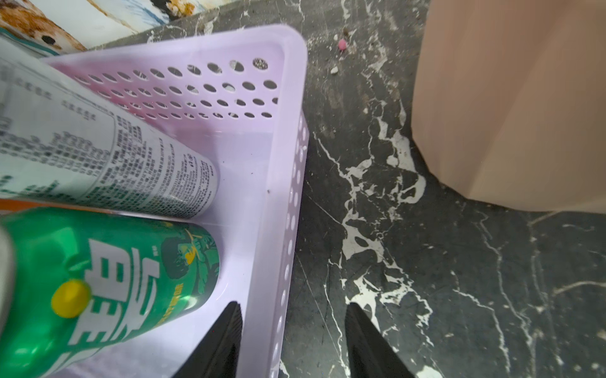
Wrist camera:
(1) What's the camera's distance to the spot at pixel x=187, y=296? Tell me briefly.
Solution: Around 0.134 meters.
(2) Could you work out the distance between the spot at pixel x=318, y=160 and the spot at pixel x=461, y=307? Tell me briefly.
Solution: Roughly 0.130 meters in a straight line.
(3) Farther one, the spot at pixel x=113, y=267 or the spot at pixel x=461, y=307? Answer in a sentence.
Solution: The spot at pixel x=461, y=307 is further.
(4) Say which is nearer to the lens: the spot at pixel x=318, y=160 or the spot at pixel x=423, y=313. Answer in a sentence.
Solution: I'd say the spot at pixel x=423, y=313.
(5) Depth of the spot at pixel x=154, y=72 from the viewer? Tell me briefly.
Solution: 0.142 meters or so.
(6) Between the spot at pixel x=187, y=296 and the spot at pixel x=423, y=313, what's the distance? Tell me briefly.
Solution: Close to 0.150 meters.
